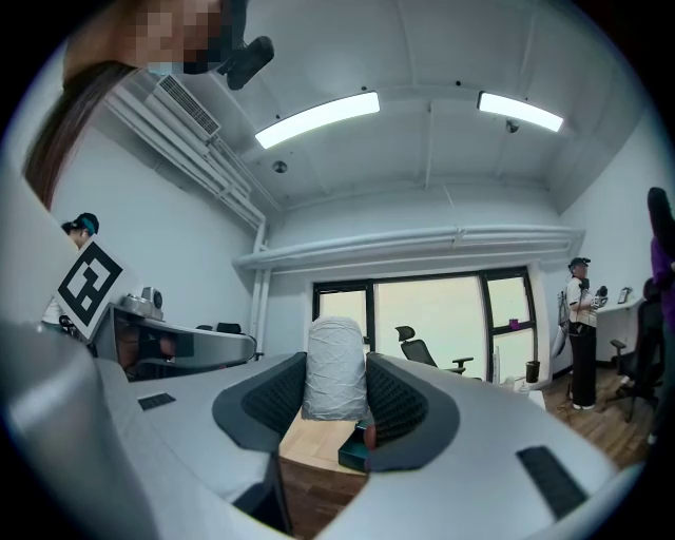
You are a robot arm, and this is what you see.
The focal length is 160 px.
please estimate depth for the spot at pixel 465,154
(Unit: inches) 63.6 in
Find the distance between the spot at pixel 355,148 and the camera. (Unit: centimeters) 178.4 cm
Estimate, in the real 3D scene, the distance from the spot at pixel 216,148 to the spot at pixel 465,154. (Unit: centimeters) 335.5 cm
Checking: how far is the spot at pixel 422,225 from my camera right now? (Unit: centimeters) 194.0 cm
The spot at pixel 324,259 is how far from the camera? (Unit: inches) 82.2 in
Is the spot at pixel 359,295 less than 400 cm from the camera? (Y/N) Y
